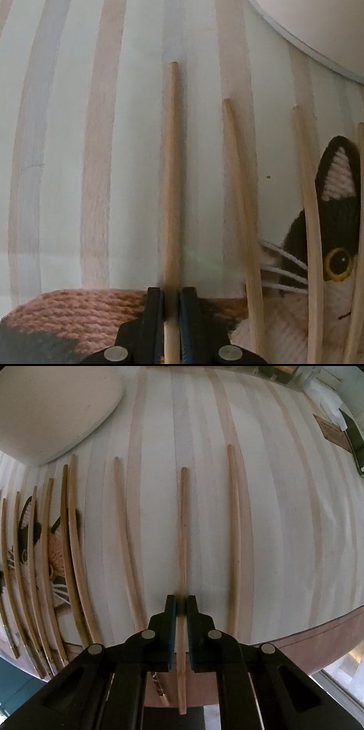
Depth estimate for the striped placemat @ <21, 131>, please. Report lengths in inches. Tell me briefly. In camera coordinates, the striped placemat @ <21, 131> has a depth of 5.2 inches.
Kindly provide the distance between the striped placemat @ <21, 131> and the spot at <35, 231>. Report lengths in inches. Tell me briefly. A string stretched from the striped placemat @ <21, 131> to the spot at <35, 231> would measure 2.0 inches.
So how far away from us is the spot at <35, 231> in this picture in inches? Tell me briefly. The spot at <35, 231> sits 4.9 inches from the camera.
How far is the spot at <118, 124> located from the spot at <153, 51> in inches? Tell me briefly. Taking depth into account, the spot at <118, 124> and the spot at <153, 51> are 1.7 inches apart.
